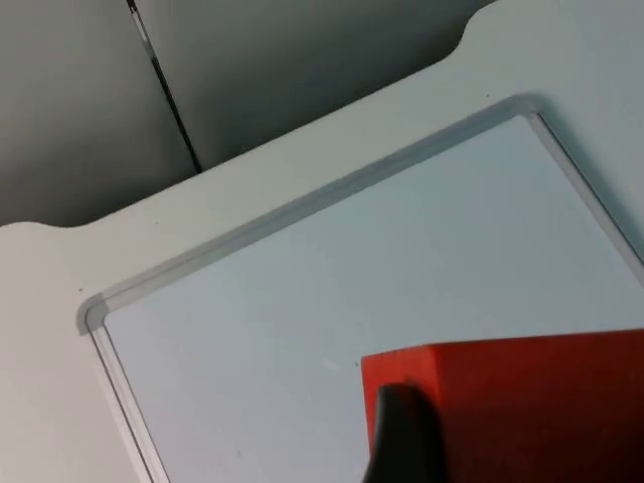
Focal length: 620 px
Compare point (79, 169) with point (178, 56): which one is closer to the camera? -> Point (178, 56)
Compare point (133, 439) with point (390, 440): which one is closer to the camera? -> Point (390, 440)
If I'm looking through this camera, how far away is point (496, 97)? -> 51.7 cm
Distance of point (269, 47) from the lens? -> 49.5 cm
